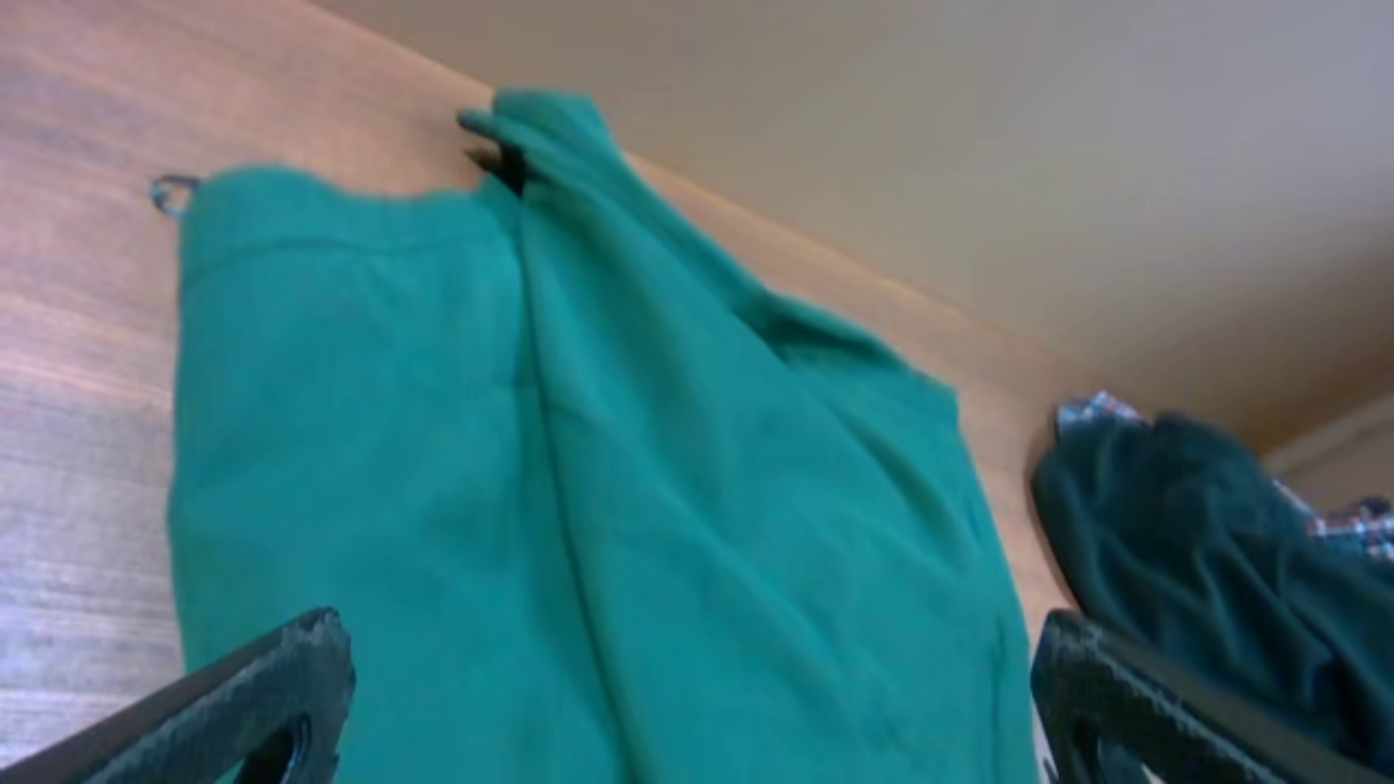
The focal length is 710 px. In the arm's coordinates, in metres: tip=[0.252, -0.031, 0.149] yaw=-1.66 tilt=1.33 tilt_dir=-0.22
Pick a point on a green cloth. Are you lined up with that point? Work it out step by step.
Green cloth: pixel (549, 449)
Spot straight below the gripper: below the picture
Error right in the picture ≈ 0.005 m
Error up in the picture ≈ 0.155 m
Picture right, in the arm's axes = (cos(yaw), sin(yaw)) = (cos(-1.66), sin(-1.66)) = (-0.089, -0.996)
Picture up, in the arm's axes = (-sin(yaw), cos(yaw)) = (0.996, -0.089)
Move = error right × picture right + error up × picture up = 0.005 × (-0.089, -0.996) + 0.155 × (0.996, -0.089) = (0.154, -0.019) m
Goal = tip + move = (0.252, -0.031) + (0.154, -0.019) = (0.406, -0.050) m
Length of the move = √(0.154² + (-0.019)²) = 0.155 m
Lined up (within 0.02 m)? 0.155 ≥ 0.02, so no
